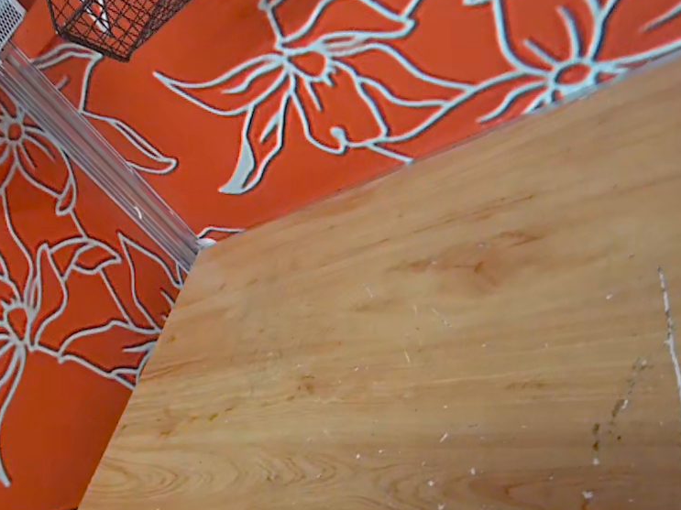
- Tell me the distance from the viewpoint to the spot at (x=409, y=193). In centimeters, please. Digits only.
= 64.4
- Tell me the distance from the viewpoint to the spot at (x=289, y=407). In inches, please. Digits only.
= 21.0
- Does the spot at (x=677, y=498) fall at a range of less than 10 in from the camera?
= No
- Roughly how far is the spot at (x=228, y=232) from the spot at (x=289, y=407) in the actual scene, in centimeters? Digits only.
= 38.1
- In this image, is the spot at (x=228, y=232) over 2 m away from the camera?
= No
